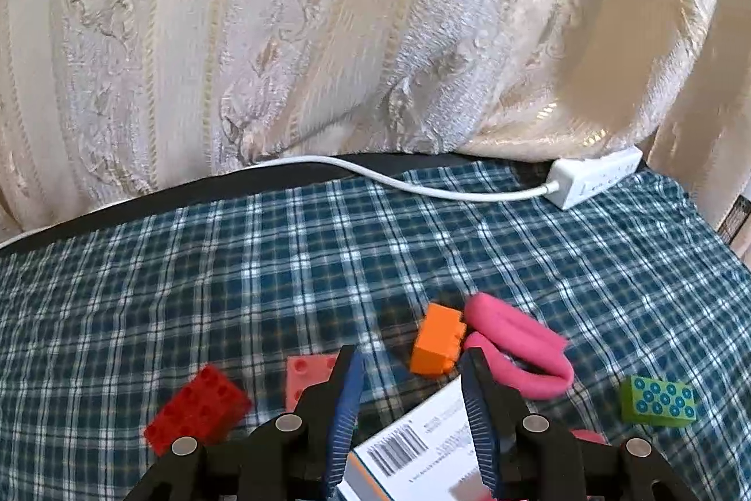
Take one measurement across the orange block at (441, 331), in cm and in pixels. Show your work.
Real size ≈ 4.1 cm
Endpoints: (429, 375), (449, 308)
Size in pixels = √((449 - 429)² + (375 - 308)²) = 70 px
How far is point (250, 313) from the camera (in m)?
0.222
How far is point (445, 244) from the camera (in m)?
0.284
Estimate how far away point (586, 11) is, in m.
0.280
